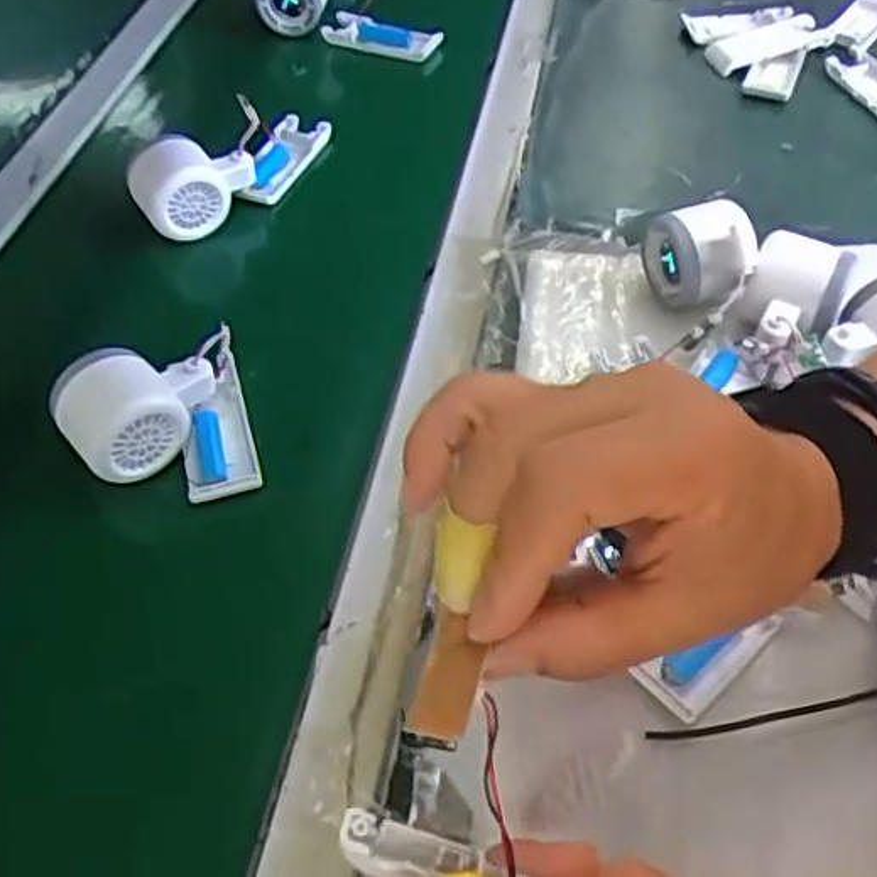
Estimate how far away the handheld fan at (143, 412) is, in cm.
52.1
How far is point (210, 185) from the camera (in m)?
0.661
